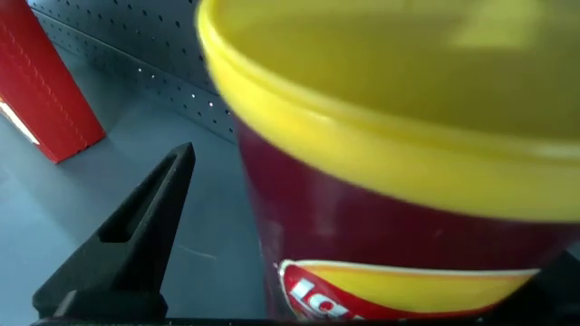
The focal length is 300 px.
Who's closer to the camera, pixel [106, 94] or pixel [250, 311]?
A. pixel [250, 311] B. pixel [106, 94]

A.

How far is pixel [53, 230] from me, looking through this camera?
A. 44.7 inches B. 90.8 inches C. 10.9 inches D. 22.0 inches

C.

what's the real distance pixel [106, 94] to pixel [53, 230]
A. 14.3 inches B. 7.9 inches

B.

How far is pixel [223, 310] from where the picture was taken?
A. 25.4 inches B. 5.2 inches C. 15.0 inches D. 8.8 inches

D.

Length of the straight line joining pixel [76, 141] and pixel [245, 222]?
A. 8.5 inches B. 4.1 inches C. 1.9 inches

A.

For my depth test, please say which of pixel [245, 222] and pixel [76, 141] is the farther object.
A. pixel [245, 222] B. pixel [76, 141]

B.

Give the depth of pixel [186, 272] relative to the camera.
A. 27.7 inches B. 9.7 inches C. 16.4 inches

B.

